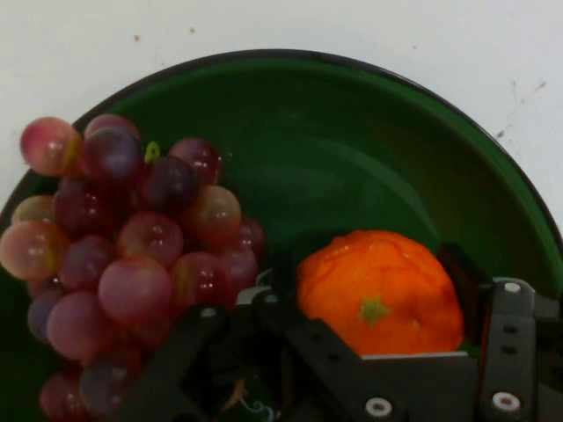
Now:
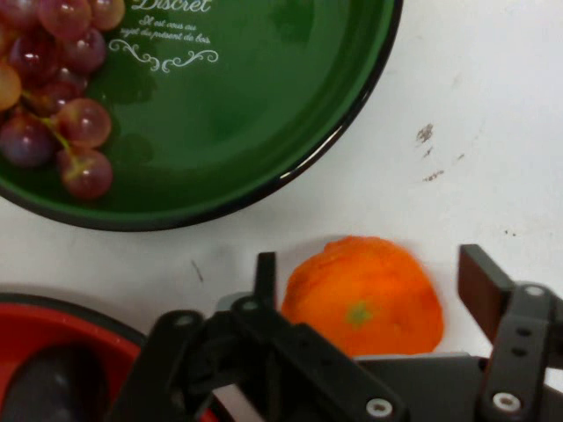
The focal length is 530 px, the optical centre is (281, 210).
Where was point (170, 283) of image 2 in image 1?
out of view
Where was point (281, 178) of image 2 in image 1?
out of view
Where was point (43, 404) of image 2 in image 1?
out of view
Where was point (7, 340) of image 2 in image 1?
out of view
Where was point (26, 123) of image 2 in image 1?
out of view
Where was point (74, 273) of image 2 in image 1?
out of view
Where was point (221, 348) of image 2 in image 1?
moved
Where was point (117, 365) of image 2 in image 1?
out of view
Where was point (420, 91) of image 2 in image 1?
out of view
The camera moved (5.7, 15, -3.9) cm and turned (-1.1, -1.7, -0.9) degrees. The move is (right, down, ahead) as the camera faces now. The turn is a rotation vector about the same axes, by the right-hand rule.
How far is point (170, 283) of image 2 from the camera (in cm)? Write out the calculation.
Match in image 1: out of view, so can't triangulate
Depth ~ 24.4 cm
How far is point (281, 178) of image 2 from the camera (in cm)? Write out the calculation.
Match in image 1: out of view, so can't triangulate
Depth ~ 21.5 cm
